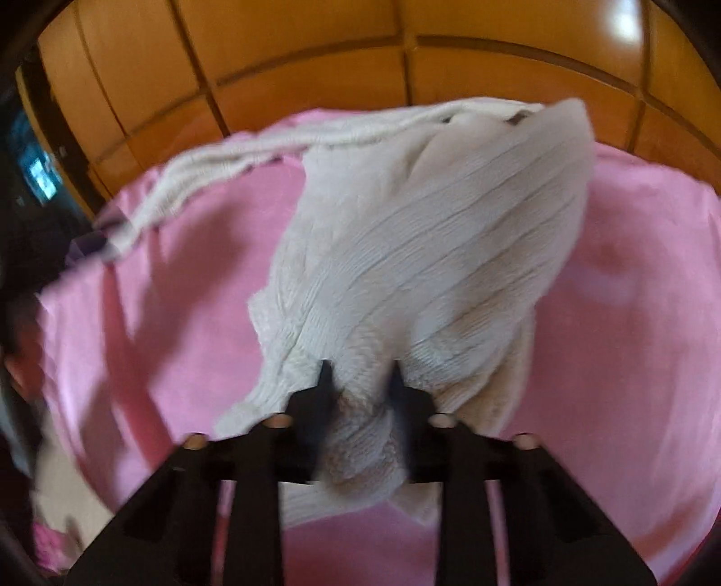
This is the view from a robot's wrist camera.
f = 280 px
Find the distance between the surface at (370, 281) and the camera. The surface at (370, 281) sits about 12.4 centimetres away.
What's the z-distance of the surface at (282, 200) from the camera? Around 27.7 centimetres.
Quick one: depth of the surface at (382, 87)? Depth: 35.4 centimetres.
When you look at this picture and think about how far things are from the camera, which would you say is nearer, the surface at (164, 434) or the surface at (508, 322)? The surface at (508, 322) is the nearer one.
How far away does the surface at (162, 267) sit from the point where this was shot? I'd estimate 26.0 centimetres.
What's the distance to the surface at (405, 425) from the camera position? Estimated at 7.6 centimetres.
